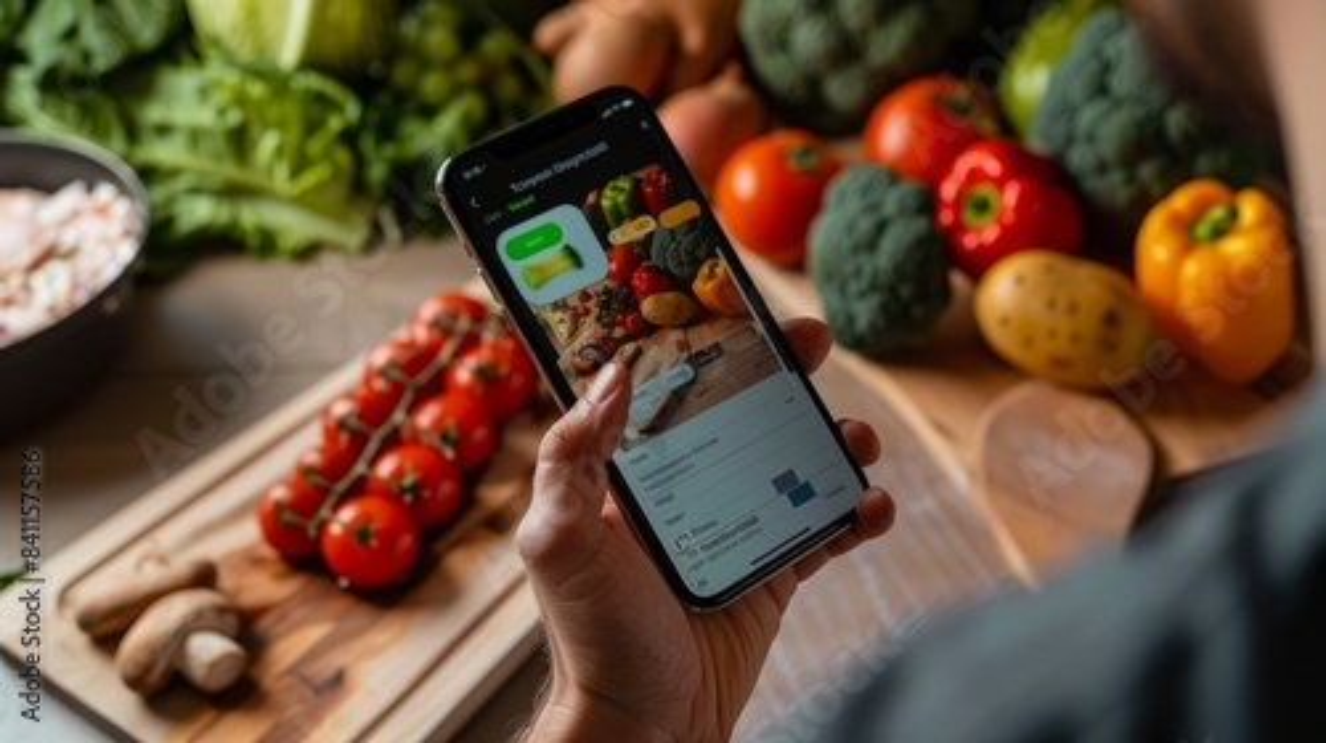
[INFO] the broccoli near (879, 261) width estimate: 84 mm
[INFO] the vegetable on table near (1218, 277) width estimate: 91 mm
[INFO] the red bell pepper near (1003, 205) width estimate: 66 mm
[INFO] the vegetable on table near (1218, 277) distance from the broccoli near (879, 261): 149 mm
